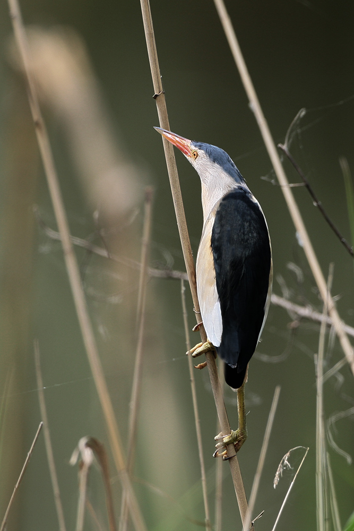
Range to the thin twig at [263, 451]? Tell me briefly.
From where the picture was taken, the thin twig at [263, 451] is about 78.3cm away.

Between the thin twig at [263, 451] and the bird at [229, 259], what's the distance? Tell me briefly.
Going straight from the thin twig at [263, 451] to the bird at [229, 259] covers 20.5cm.

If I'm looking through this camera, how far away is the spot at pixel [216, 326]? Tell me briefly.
The distance between the lens and the spot at pixel [216, 326] is 76.6cm.

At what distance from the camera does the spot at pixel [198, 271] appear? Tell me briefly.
The spot at pixel [198, 271] has a depth from the camera of 79.8cm.

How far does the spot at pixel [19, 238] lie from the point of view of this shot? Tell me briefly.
The camera is separated from the spot at pixel [19, 238] by 77.1cm.

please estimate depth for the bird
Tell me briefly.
Relative to the camera, the bird sits at a depth of 76.7cm.

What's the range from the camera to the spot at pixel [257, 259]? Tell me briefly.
In camera coordinates, the spot at pixel [257, 259] has a depth of 76.0cm.

